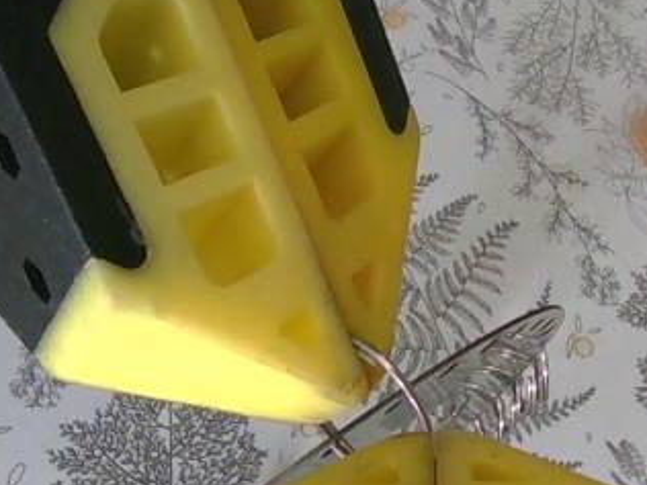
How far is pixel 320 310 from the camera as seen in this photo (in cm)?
9.9

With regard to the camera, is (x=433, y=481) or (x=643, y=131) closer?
(x=433, y=481)

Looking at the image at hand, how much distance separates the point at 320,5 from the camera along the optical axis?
10.3 cm

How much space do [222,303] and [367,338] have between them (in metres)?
0.022

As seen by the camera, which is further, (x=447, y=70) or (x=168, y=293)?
(x=447, y=70)

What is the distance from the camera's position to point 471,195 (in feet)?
1.059

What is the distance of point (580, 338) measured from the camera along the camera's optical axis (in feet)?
0.965

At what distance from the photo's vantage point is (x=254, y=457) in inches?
10.43

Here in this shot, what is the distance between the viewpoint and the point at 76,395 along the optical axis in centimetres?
27.1

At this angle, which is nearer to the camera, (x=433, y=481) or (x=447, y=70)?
(x=433, y=481)

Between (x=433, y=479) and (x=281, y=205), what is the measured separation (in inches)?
1.42

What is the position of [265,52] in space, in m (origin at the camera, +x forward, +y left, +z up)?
(0.097, 0.007, 0.023)

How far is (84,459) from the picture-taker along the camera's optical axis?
0.261m

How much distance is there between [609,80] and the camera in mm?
361

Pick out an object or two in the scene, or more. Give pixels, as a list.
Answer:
- grey plate [471,365]

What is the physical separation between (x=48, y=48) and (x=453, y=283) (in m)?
0.235

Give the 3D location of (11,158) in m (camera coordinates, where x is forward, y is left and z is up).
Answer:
(0.091, 0.034, 0.009)

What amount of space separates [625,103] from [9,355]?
273 mm
